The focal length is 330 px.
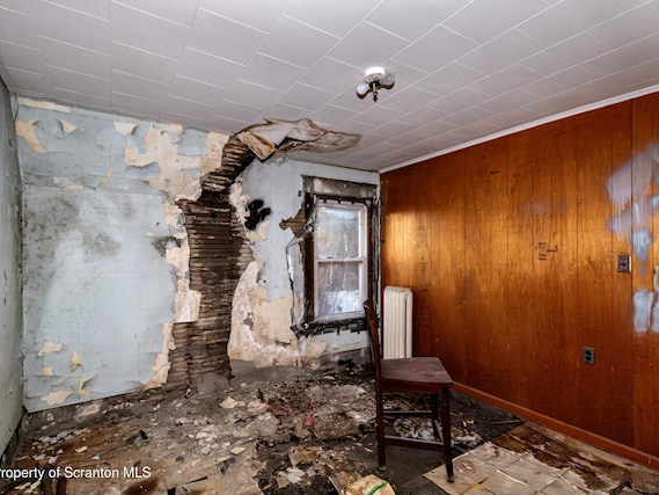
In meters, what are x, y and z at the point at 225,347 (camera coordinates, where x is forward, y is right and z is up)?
(3.13, -1.00, -0.95)

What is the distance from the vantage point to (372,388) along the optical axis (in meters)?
3.34

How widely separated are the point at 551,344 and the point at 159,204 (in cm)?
340

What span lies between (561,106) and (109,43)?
2.93m

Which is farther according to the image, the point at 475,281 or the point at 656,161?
the point at 475,281

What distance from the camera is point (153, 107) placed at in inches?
95.8

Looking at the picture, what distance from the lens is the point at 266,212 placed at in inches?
135

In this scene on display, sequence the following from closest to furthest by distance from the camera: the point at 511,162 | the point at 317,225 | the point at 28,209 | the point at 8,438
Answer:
the point at 8,438 < the point at 28,209 < the point at 511,162 < the point at 317,225

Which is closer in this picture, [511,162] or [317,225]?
[511,162]

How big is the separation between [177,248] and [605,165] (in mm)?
3359

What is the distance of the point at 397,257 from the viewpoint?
13.2 feet

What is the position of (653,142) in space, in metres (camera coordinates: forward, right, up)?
(2.21, 2.06, 0.67)

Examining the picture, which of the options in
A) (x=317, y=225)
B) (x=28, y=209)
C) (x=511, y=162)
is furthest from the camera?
(x=317, y=225)

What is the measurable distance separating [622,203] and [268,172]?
9.52ft

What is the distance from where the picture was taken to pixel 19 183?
2235 mm

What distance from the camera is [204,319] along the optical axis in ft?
9.89

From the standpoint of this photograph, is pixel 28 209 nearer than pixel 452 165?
Yes

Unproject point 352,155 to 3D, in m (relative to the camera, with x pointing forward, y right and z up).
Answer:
(3.61, 0.24, 0.99)

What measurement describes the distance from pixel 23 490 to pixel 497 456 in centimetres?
287

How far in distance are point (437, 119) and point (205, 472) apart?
2.99 meters

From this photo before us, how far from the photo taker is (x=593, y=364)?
2466mm

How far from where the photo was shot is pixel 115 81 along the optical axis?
2.06m

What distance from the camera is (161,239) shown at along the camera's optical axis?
111 inches
